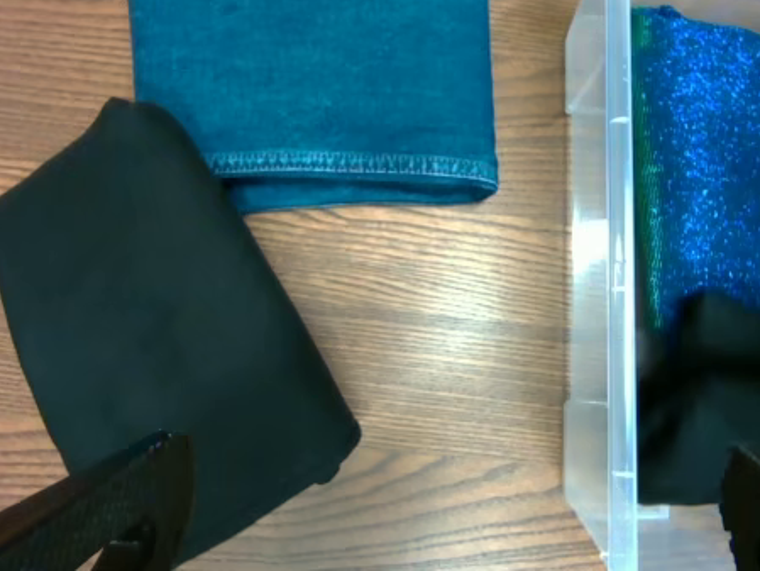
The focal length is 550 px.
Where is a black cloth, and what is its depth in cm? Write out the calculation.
Pixel: (166, 344)
Edges: (49, 159), (256, 519)
Size in pixels = √((256 - 49)² + (519 - 159)²) = 415 px
Physical size ≈ 22.5 cm
Depth = focal length × physical size / size in pixels = 550 × 22.5 / 415 = 29.8 cm
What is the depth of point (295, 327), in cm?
31.8
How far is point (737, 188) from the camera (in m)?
0.355
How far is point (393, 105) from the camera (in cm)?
33.0
